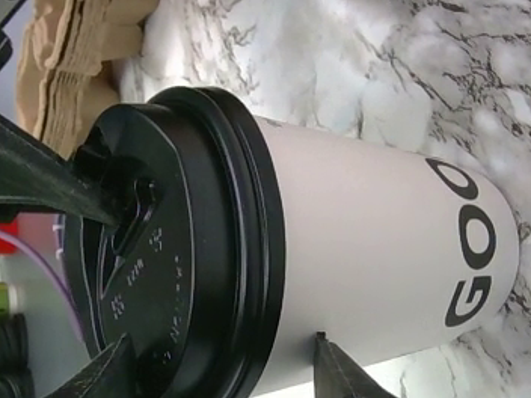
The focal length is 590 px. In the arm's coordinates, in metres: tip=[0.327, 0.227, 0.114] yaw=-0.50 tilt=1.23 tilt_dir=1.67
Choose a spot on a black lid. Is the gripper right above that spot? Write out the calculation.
Black lid: at (187, 276)
Going straight down, the gripper lands at: (410, 344)
Error right in the picture ≈ 0.019 m, ignoring height (the point only appears left of the landing spot because of the viewpoint)
Error up in the picture ≈ 0.019 m
Picture right, in the arm's axes = (cos(yaw), sin(yaw)) = (cos(-0.50), sin(-0.50)) = (0.878, -0.479)
Picture up, in the arm's axes = (-sin(yaw), cos(yaw)) = (0.479, 0.878)
Move = error right · picture right + error up · picture up = 0.019 · (0.878, -0.479) + 0.019 · (0.479, 0.878) = (0.026, 0.008) m
Target = tip + move = (0.327, 0.227) + (0.026, 0.008) = (0.353, 0.235) m
Length of the move = √(0.026² + 0.008²) = 0.027 m
Lined up (within 0.02 m)? 0.027 ≥ 0.02, so no
